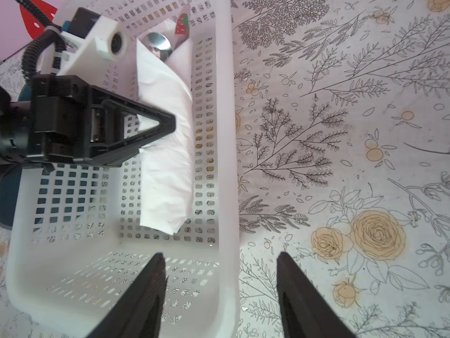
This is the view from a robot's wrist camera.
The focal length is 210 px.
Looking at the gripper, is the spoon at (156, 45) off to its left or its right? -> Left.
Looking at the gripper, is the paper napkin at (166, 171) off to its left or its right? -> Left.
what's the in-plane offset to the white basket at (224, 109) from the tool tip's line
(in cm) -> 0.5 cm right, 4.1 cm up.
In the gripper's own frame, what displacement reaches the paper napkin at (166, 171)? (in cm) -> 4.9 cm left, 2.0 cm down, 10.4 cm forward.
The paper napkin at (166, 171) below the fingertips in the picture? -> No.
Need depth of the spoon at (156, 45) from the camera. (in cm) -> About 21.8 cm.
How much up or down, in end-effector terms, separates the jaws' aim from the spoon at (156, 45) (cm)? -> 7.7 cm up.
